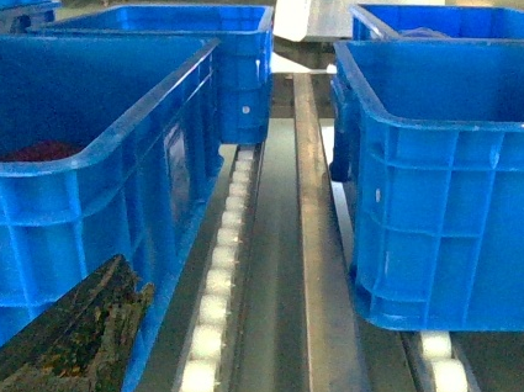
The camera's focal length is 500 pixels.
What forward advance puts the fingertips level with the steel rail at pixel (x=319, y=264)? 23 centimeters forward.
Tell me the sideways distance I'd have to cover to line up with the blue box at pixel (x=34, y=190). 13 centimeters left, roughly.
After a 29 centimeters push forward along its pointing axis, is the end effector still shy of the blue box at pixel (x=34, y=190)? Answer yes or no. No.
